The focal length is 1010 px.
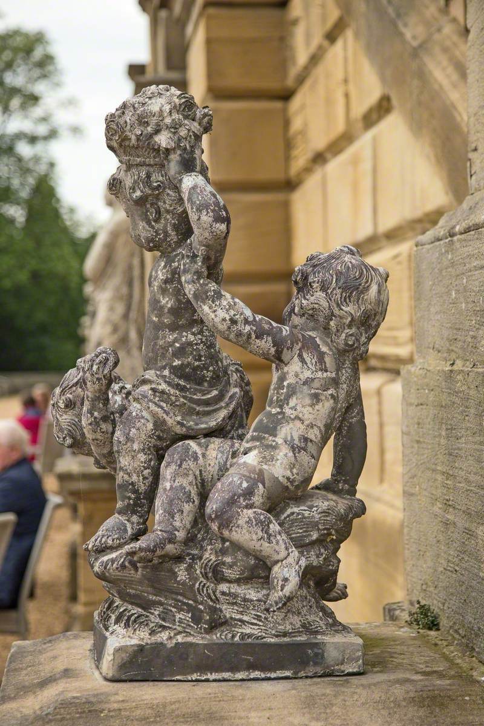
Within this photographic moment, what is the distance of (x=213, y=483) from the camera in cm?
233

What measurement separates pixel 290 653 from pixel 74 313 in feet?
102

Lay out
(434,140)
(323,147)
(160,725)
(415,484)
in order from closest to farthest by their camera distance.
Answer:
(160,725)
(415,484)
(434,140)
(323,147)

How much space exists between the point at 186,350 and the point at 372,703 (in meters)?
0.89

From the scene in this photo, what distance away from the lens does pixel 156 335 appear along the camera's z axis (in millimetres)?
2422

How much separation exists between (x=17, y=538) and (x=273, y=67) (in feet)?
11.2

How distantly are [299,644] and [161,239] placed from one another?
99 centimetres

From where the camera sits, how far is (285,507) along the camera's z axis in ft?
7.55

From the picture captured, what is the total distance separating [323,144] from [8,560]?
3.07 m

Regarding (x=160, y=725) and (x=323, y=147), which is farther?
(x=323, y=147)

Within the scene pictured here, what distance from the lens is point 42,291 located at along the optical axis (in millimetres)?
31734

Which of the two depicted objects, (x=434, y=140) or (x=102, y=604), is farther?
(x=434, y=140)

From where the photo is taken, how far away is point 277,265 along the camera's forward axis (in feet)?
21.9

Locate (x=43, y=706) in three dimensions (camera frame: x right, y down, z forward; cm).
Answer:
(-43, 74, 218)

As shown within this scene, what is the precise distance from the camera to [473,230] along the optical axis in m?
2.54

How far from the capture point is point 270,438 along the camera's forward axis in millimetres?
2289

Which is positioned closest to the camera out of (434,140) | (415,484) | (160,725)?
(160,725)

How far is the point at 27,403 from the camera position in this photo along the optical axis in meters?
13.7

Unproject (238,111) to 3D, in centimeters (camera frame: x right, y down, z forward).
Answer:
(-3, -162, 649)

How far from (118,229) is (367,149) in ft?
8.61

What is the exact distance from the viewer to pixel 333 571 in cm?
235

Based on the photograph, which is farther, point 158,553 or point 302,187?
point 302,187

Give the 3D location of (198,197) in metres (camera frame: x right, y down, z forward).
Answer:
(-0.10, -0.37, 2.25)
